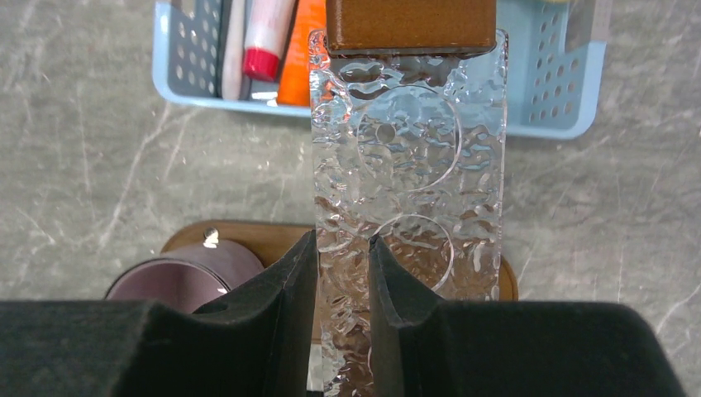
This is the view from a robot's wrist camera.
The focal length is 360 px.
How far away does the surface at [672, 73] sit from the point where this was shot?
31.7 centimetres or so.
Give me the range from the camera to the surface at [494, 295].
I'd estimate 14.9 centimetres.
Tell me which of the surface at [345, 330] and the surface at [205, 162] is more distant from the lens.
The surface at [205, 162] is the farther one.
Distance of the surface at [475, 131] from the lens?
It's about 13.4 centimetres away.
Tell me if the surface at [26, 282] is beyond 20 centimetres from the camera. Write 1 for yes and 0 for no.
1
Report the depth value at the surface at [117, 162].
About 32.4 centimetres from the camera.
